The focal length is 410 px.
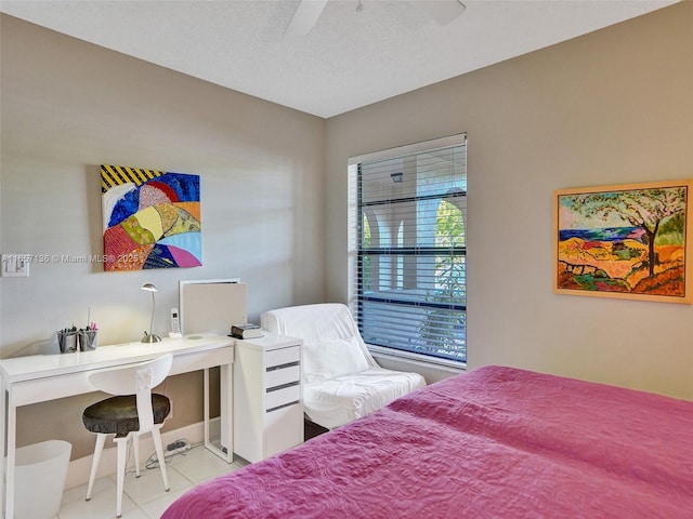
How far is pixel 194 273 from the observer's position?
10.0ft

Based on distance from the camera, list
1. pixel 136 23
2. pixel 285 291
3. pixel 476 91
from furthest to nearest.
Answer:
pixel 285 291, pixel 476 91, pixel 136 23

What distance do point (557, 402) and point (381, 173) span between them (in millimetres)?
2371

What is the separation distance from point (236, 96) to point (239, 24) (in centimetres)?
101

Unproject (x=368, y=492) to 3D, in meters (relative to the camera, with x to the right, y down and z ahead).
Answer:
(0.06, 0.67, 1.18)

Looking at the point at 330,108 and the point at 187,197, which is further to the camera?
the point at 330,108

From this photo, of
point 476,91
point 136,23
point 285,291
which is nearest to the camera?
point 136,23

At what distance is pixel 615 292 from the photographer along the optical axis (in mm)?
2375

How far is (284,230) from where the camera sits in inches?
144

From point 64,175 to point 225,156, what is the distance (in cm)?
111

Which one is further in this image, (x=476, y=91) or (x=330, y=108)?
(x=330, y=108)

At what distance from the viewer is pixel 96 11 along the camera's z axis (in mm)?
2230

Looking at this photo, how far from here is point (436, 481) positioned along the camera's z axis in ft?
4.07

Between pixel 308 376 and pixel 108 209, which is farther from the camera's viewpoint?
pixel 308 376

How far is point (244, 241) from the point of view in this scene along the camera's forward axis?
11.0ft

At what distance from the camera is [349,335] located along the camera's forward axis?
3543mm

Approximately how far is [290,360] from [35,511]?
150 centimetres

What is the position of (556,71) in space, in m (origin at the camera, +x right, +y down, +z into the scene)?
(1.31, -1.18, 2.59)

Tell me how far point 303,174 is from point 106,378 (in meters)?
2.38

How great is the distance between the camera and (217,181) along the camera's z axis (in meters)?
3.19

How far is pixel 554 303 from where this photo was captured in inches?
103

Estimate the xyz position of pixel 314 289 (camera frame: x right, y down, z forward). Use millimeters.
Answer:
(-304, 283, 3938)

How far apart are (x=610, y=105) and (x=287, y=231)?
251 cm
